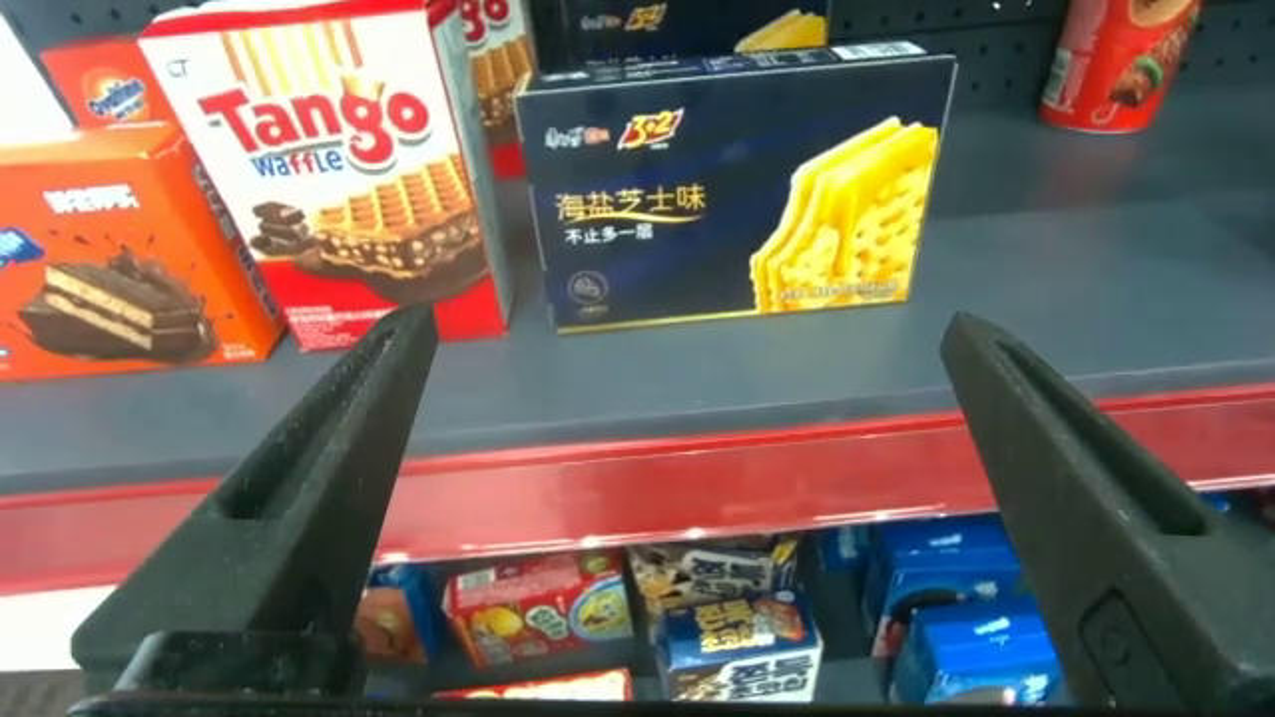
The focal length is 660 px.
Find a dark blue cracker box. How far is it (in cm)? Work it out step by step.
Position in the image: (738, 646)
Edges: (656, 646), (821, 646)
Apparent size = 821 - 656 = 165 px
Actual size: about 10.6 cm
Distance = focal length * actual size / apparent size = 660 * 10.6 / 165 = 42.4 cm
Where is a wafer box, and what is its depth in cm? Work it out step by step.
Position in the image: (732, 170)
Edges: (534, 203), (933, 168)
Apparent size = sqrt((933 - 534)^2 + (203 - 168)^2) = 401 px
Actual size: about 14.7 cm
Distance = focal length * actual size / apparent size = 660 * 14.7 / 401 = 24.2 cm
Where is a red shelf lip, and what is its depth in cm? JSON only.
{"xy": [857, 471], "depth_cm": 23.1}
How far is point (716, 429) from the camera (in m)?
0.23
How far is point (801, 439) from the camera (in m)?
0.23
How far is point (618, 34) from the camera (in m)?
0.37
